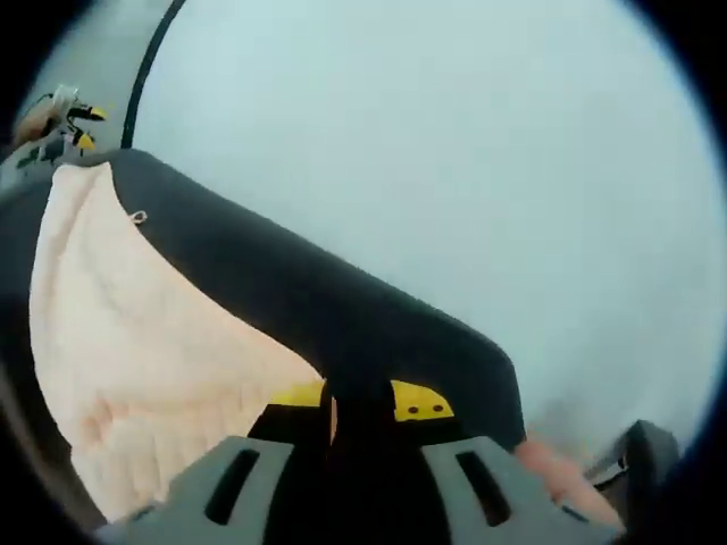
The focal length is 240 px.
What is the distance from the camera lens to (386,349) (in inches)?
8.30

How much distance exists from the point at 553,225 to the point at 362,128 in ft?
0.917

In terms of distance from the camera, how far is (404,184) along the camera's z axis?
0.936 ft

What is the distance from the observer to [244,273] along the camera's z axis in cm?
22.6

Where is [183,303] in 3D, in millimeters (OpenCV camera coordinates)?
(-148, 26, 157)

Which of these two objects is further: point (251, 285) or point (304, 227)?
point (304, 227)

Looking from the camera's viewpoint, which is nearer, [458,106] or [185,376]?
[185,376]

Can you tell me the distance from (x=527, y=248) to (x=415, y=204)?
0.527ft

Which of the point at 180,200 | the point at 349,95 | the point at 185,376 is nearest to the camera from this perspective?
the point at 185,376

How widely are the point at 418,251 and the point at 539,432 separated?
524 mm

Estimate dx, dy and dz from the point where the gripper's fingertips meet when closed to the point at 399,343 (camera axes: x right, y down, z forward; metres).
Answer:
(0.024, 0.014, 0.096)

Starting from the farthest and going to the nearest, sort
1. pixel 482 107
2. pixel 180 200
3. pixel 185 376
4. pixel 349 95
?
pixel 180 200 → pixel 349 95 → pixel 482 107 → pixel 185 376

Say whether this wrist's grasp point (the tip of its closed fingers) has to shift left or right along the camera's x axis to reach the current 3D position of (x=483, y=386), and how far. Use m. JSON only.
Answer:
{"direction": "right", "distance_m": 0.114}

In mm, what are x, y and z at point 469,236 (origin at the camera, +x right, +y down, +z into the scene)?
(136, -45, 281)

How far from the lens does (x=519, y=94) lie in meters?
0.186

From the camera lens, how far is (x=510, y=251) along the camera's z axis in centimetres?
26.7

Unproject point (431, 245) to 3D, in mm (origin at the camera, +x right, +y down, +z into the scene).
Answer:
(90, -34, 303)

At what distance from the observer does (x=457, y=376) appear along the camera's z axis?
0.208m

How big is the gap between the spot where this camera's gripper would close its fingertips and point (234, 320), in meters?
0.122

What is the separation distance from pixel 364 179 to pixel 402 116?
0.330 feet

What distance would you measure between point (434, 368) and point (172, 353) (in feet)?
0.727

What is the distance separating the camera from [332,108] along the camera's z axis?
10.78 inches

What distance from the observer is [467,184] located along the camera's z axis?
25.8 cm

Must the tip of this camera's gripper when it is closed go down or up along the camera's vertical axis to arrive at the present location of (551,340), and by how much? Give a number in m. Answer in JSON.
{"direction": "down", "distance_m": 0.053}

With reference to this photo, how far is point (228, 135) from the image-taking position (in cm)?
34.2

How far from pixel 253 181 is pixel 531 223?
0.425 metres

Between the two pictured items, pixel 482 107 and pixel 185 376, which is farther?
pixel 482 107
